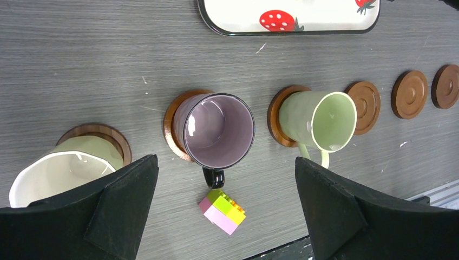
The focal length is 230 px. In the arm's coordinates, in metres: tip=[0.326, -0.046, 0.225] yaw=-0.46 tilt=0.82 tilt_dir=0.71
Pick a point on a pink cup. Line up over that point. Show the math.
Pink cup: pixel (214, 123)
Going straight down, the gripper lands at: (184, 134)
Offset right in the image ≈ 0.064 m
Offset up in the image ≈ 0.003 m
Image right, in the arm's axes = (cos(yaw), sin(yaw)) = (cos(-0.46), sin(-0.46)) = (0.896, -0.444)
Image up, in the arm's axes = (-sin(yaw), cos(yaw)) = (0.444, 0.896)
Move = offset right × image right + offset up × image up = 0.064 × (0.896, -0.444) + 0.003 × (0.444, 0.896) = (0.059, -0.026) m
New position = tip + move = (0.326, -0.046) + (0.059, -0.026) = (0.385, -0.072) m
Length of the move = √(0.059² + (-0.026)²) = 0.064 m
Already lined up (within 0.02 m)? 0.064 ≥ 0.02, so no
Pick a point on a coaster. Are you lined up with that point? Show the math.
Coaster: pixel (282, 139)
Going straight down, the gripper lands at: (184, 134)
Offset right in the image ≈ 0.189 m
Offset up in the image ≈ -0.029 m
Image right, in the arm's axes = (cos(yaw), sin(yaw)) = (cos(-0.46), sin(-0.46)) = (0.896, -0.444)
Image up, in the arm's axes = (-sin(yaw), cos(yaw)) = (0.444, 0.896)
Move = offset right × image right + offset up × image up = 0.189 × (0.896, -0.444) + (-0.029) × (0.444, 0.896) = (0.156, -0.110) m
New position = tip + move = (0.326, -0.046) + (0.156, -0.110) = (0.482, -0.156) m
Length of the move = √(0.156² + (-0.110)²) = 0.191 m
Lined up (within 0.02 m)? 0.191 ≥ 0.02, so no
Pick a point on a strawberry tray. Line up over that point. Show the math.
Strawberry tray: pixel (235, 17)
Going straight down, the gripper lands at: (184, 134)
Offset right in the image ≈ 0.095 m
Offset up in the image ≈ 0.161 m
Image right, in the arm's axes = (cos(yaw), sin(yaw)) = (cos(-0.46), sin(-0.46)) = (0.896, -0.444)
Image up, in the arm's axes = (-sin(yaw), cos(yaw)) = (0.444, 0.896)
Move = offset right × image right + offset up × image up = 0.095 × (0.896, -0.444) + 0.161 × (0.444, 0.896) = (0.157, 0.102) m
New position = tip + move = (0.326, -0.046) + (0.157, 0.102) = (0.483, 0.056) m
Length of the move = √(0.157² + 0.102²) = 0.187 m
Already lined up (within 0.02 m)? 0.187 ≥ 0.02, so no
